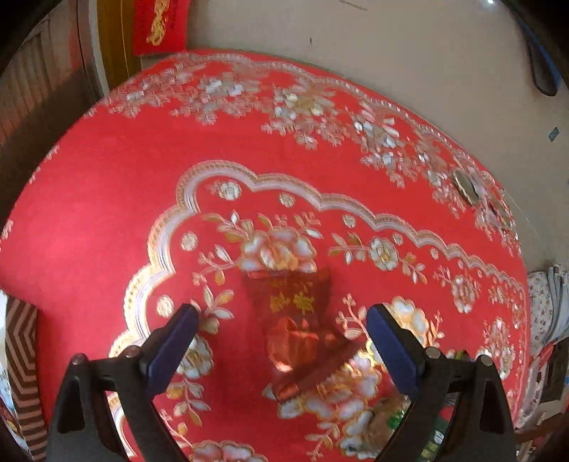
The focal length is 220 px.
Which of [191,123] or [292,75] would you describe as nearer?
[191,123]

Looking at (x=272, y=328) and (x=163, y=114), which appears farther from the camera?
(x=163, y=114)

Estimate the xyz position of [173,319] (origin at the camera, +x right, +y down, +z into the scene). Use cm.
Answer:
(-5.2, 3.6, 9.1)

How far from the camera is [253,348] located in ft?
0.371

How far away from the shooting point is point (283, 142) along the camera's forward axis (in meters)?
0.184

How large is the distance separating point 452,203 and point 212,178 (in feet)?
0.926

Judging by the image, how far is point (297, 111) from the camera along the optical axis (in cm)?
21.2

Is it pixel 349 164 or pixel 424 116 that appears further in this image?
pixel 424 116

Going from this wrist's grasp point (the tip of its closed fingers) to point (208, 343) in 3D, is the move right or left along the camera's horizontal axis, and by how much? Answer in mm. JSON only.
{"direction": "left", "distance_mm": 40}

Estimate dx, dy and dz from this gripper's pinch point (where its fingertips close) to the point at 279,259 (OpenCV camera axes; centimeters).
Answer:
(-0.1, -2.5, 0.8)

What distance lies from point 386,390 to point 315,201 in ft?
0.497

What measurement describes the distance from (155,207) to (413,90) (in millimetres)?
460

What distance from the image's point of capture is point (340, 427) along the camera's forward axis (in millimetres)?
100

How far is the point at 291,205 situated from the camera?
15.7cm

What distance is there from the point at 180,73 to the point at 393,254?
35.9cm

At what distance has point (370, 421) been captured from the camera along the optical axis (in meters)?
0.103

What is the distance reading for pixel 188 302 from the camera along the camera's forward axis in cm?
11.6

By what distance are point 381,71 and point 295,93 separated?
21.3cm

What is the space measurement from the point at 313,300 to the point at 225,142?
0.149 metres

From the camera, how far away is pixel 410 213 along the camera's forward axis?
7.24 inches

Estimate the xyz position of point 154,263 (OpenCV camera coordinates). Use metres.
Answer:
(-0.080, 0.012, 0.120)

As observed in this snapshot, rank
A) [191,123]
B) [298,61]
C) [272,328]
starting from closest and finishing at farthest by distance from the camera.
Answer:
[272,328] → [191,123] → [298,61]

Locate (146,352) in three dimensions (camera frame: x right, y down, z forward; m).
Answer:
(-0.053, 0.042, 0.065)

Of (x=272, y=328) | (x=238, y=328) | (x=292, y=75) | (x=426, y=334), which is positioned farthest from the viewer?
(x=292, y=75)

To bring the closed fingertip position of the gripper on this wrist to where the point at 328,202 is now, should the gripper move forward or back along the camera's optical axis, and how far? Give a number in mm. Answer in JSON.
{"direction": "forward", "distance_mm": 35}

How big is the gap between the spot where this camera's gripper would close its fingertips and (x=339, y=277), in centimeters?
4.3

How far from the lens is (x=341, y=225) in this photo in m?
0.159
